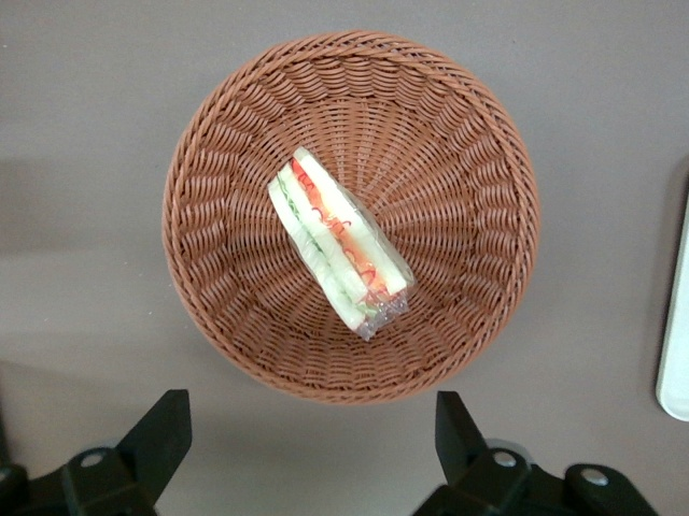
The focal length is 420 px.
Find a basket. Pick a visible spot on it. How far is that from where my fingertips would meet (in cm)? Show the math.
Where the fingertips would meet: at (316, 397), depth ~ 16.3 cm
Basket: at (405, 128), depth ~ 34.3 cm
Ahead = object depth - fingertip depth = 34.3 - 16.3 = 18.0 cm
Right of the fingertips ~ 6.0 cm
Down from the fingertips ~ -16.4 cm
Straight-line distance = sqrt(ahead**2 + right**2 + down**2) = sqrt(18.0**2 + 6.0**2 + (-16.4)**2) = 25.1 cm
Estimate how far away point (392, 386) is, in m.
0.355
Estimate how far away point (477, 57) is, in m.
0.343
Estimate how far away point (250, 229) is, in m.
0.367
